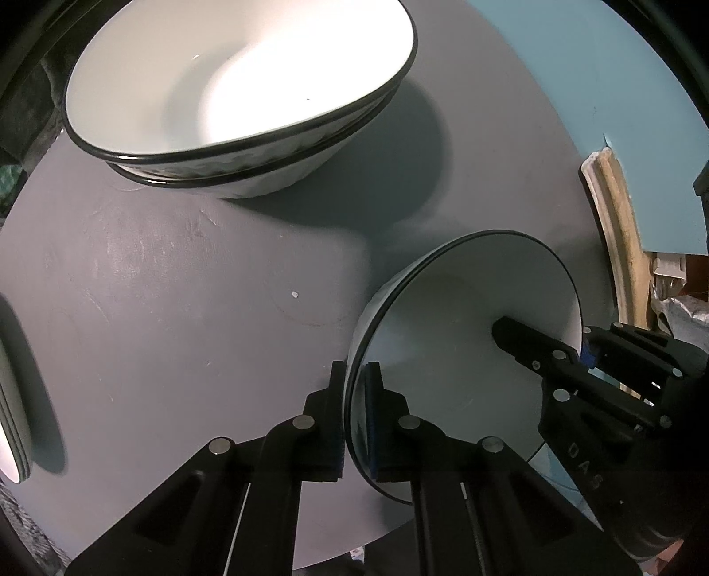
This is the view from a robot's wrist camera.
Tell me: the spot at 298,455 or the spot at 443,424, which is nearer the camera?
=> The spot at 298,455
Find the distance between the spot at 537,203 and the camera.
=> Around 13cm
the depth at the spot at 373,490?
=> Around 13cm
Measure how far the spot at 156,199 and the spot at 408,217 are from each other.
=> Around 12cm
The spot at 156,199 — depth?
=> Around 10cm
